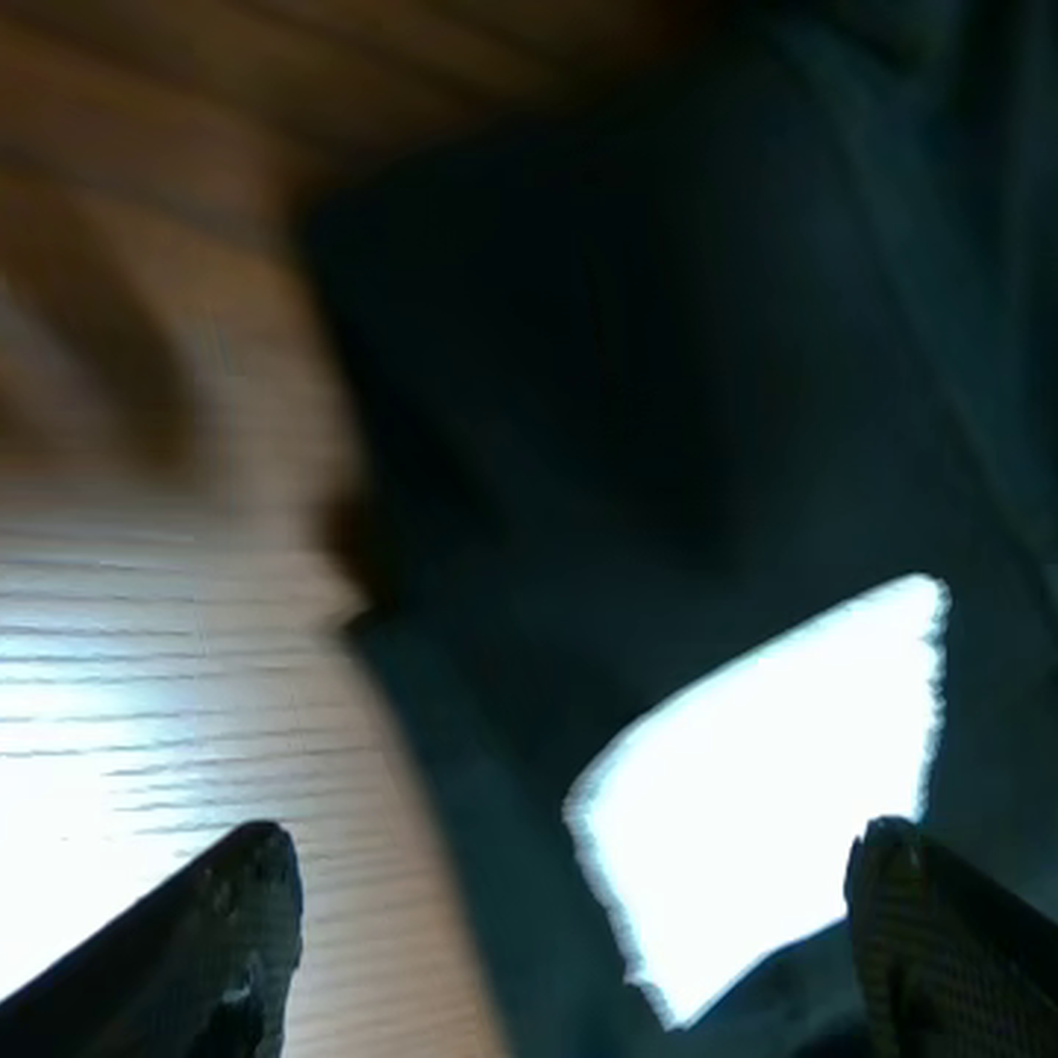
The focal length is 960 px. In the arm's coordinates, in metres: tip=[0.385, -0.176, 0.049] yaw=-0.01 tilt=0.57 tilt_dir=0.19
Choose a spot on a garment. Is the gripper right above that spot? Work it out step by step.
Garment: pixel (841, 321)
Spot straight below the gripper: (365, 646)
Offset right in the picture ≈ 0.067 m
Offset up in the picture ≈ 0.046 m
Picture right, in the arm's axes = (cos(yaw), sin(yaw)) = (cos(-0.01), sin(-0.01)) = (1.000, -0.010)
Picture up, in the arm's axes = (-sin(yaw), cos(yaw)) = (0.010, 1.000)
Move = offset right × picture right + offset up × picture up = 0.067 × (1.000, -0.010) + 0.046 × (0.010, 1.000) = (0.067, 0.045) m
Goal = tip + move = (0.385, -0.176) + (0.067, 0.045) = (0.452, -0.131) m
Distance to move = √(0.067² + 0.045²) = 0.081 m
Lined up (within 0.02 m)? 0.081 ≥ 0.02, so no
